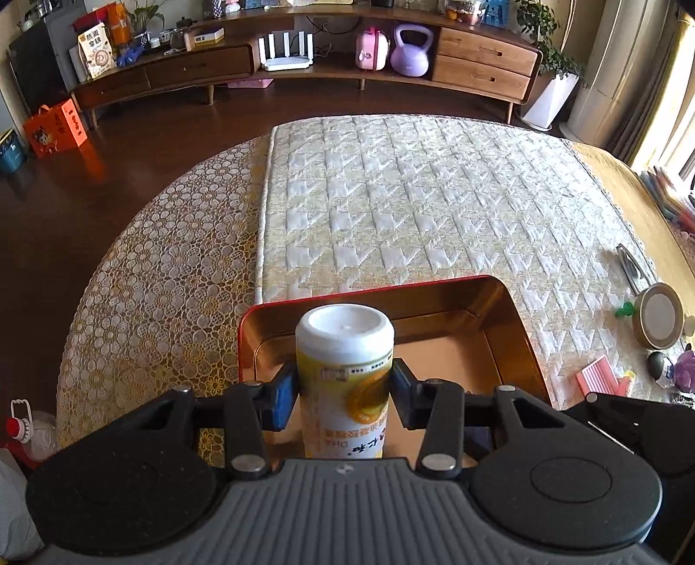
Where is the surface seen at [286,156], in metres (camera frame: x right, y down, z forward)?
(-0.068, -0.160, 0.363)

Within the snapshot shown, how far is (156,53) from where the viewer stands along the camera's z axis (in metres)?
1.146

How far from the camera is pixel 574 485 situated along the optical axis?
0.144 feet

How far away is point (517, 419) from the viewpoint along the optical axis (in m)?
0.071

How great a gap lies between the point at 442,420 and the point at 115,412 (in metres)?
0.269

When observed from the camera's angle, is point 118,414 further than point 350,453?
Yes

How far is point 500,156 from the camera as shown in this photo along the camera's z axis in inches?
15.89

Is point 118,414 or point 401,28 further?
point 401,28

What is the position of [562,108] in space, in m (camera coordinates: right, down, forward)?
(1.272, -1.055, 1.353)

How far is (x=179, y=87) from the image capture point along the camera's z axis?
1.261 m

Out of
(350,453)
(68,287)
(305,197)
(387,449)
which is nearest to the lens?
(350,453)

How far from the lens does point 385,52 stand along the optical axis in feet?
3.930

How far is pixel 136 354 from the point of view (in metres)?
0.242

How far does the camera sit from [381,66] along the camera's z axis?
1.256 metres

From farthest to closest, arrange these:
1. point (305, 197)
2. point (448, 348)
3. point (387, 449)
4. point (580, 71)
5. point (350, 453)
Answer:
point (580, 71) > point (305, 197) > point (448, 348) > point (387, 449) > point (350, 453)

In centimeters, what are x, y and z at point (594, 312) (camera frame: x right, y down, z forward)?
(26.9, 2.4, 27.2)

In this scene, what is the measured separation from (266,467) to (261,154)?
399 mm

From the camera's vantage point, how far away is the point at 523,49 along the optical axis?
1.031 metres

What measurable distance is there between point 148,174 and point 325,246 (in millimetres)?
1227

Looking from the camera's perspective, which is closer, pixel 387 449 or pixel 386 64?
pixel 387 449

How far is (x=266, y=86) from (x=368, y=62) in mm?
604

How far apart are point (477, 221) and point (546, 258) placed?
0.090 m

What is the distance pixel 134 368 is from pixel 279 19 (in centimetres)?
162.8
